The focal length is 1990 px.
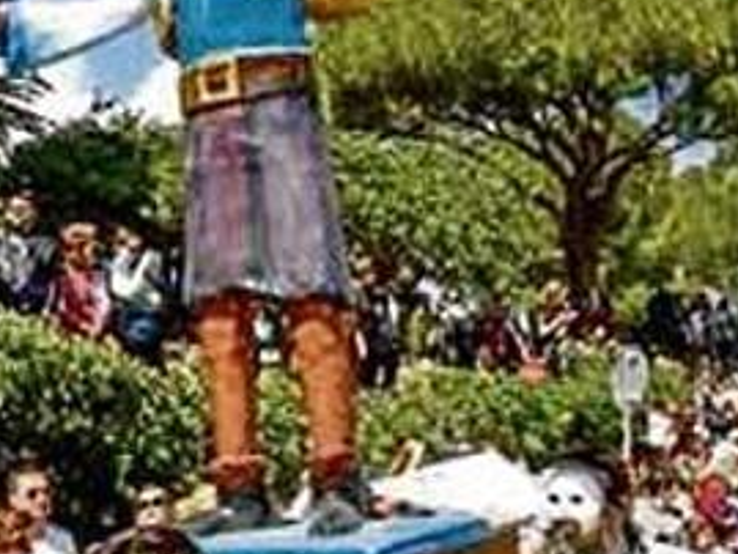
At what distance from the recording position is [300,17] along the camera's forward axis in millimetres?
4417

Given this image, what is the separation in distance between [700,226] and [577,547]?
42.4 meters

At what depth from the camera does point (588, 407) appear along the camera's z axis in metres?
21.0

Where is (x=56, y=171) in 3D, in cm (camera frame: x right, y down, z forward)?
(-311, -105, 1974)

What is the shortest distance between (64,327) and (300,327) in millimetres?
8090

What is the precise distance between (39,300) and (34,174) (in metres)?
6.58

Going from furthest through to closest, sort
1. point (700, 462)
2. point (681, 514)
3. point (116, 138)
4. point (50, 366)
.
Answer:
1. point (116, 138)
2. point (700, 462)
3. point (681, 514)
4. point (50, 366)

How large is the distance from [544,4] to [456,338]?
630 inches

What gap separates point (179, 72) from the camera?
445cm

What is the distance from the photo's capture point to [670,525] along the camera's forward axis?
872 cm

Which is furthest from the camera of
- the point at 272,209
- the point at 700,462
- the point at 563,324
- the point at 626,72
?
the point at 626,72

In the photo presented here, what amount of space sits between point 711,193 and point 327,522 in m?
43.2

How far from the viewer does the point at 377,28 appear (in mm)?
39830

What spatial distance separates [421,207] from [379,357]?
9.43 meters

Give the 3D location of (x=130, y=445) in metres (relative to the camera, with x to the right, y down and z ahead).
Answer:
(-1.33, 0.94, 11.00)

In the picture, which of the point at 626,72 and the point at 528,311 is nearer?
the point at 528,311

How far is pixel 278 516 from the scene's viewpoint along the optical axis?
4.50m

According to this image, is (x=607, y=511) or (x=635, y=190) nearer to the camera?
(x=607, y=511)

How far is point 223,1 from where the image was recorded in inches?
172

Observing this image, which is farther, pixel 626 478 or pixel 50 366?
pixel 50 366

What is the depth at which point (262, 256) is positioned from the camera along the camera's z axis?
4.33m

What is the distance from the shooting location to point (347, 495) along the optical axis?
4.32 meters

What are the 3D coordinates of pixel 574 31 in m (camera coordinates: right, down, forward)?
(3.96, -4.73, 38.70)
